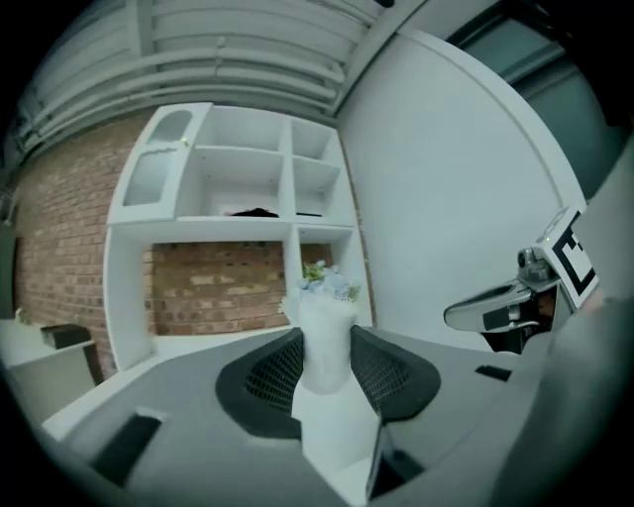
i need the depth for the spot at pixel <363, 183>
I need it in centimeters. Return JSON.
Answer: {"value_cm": 102.2}
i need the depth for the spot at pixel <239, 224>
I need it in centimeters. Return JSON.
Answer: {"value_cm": 46.4}
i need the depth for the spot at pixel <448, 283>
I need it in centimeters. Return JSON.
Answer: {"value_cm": 54.5}
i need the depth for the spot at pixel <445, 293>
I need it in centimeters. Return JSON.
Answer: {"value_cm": 55.4}
